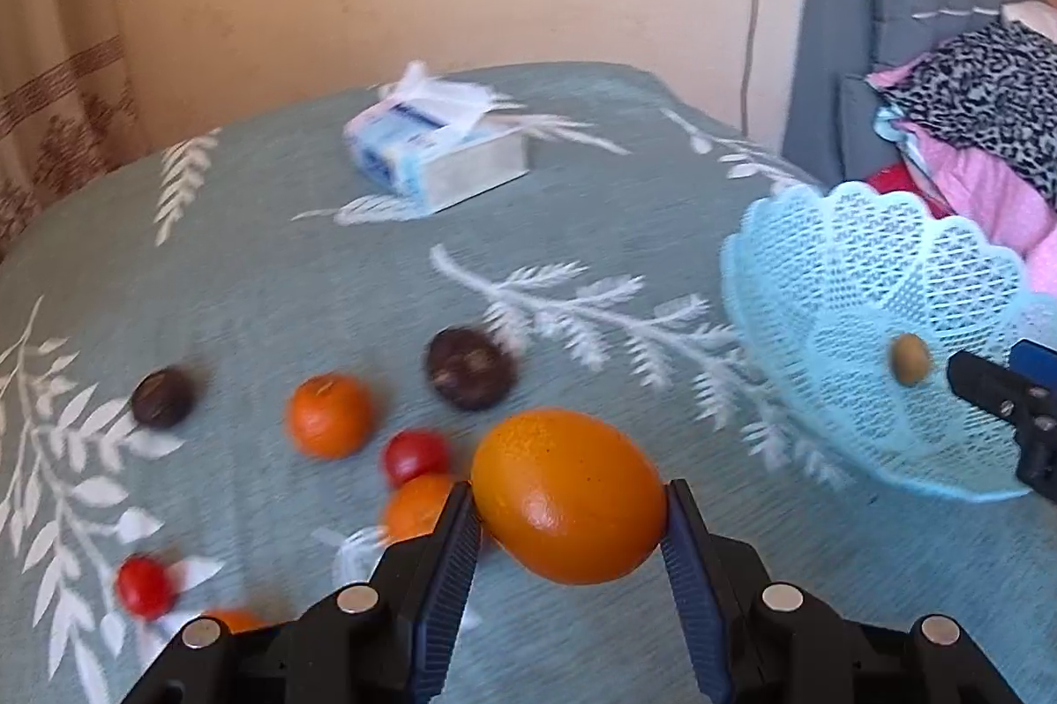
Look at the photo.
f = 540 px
Query: Suppose a sound pulse were emitted from the camera. Which would it hit later, the large orange fruit at (x=563, y=489) or the red tomato at (x=416, y=453)?
a: the red tomato
b: the large orange fruit
Result: a
Query: Would the red tomato at (x=416, y=453) need a longer hook than the large orange fruit at (x=563, y=489) to pull it in to the camera?
a: yes
b: no
Result: a
Query: If someone subtracted the length of the tissue box at (x=406, y=150) from the length of the large orange fruit at (x=563, y=489) and got a negative number, did they make an error?
a: no
b: yes
Result: a
Query: If someone assumed the tissue box at (x=406, y=150) was exactly as large as the large orange fruit at (x=563, y=489), would they underestimate or overestimate the size of the tissue box at (x=406, y=150)?
a: overestimate
b: underestimate
Result: b
